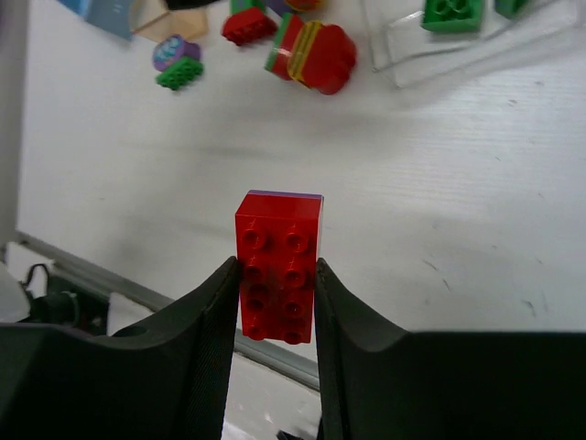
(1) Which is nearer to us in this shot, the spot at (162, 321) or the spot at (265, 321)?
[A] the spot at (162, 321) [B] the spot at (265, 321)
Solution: A
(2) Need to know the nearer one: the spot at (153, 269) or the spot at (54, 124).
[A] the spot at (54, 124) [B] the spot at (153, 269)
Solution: B
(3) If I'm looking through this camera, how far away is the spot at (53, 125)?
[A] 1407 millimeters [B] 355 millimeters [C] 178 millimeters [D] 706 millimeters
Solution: D
